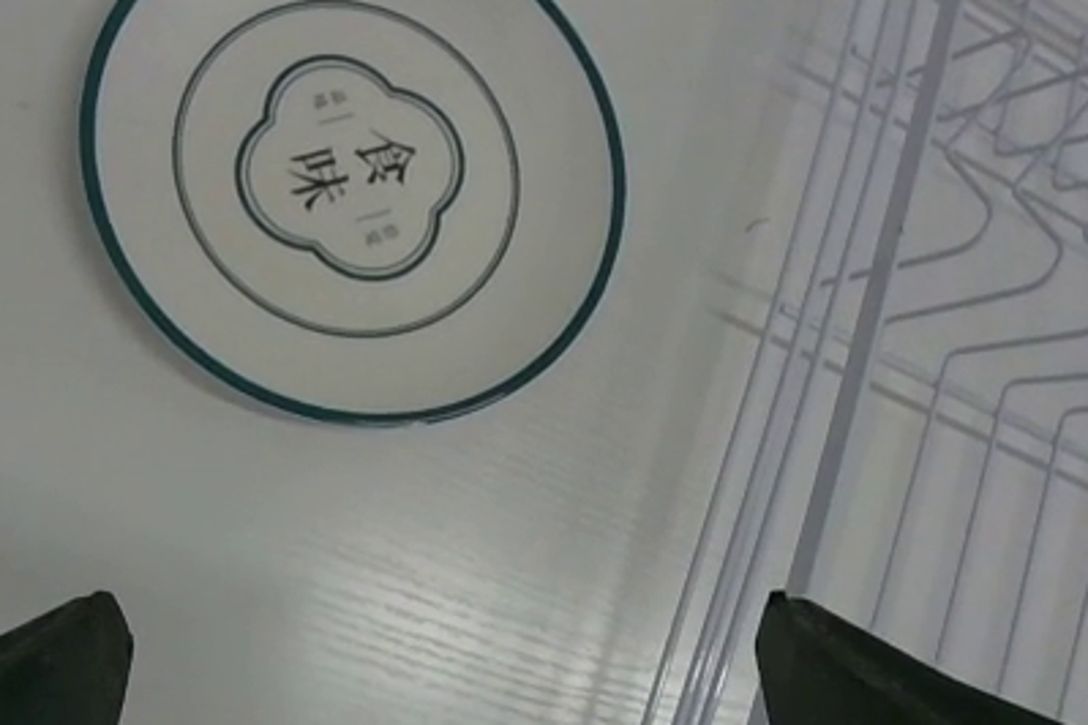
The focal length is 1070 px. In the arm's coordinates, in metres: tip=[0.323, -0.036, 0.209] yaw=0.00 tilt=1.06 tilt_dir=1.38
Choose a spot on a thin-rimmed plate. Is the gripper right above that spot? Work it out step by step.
Thin-rimmed plate: at (355, 170)
Spot straight below the gripper: (257, 641)
Offset right in the picture ≈ 0.027 m
Offset up in the picture ≈ 0.157 m
Picture right, in the arm's axes = (cos(yaw), sin(yaw)) = (cos(0.00), sin(0.00)) = (1.000, 0.000)
Picture up, in the arm's axes = (-sin(yaw), cos(yaw)) = (0.000, 1.000)
Move = offset right × picture right + offset up × picture up = 0.027 × (1.000, 0.000) + 0.157 × (0.000, 1.000) = (0.027, 0.157) m
New position = tip + move = (0.323, -0.036) + (0.027, 0.157) = (0.350, 0.121) m
Length of the move = √(0.027² + 0.157²) = 0.159 m
Lined up (within 0.02 m)? 0.159 ≥ 0.02, so no
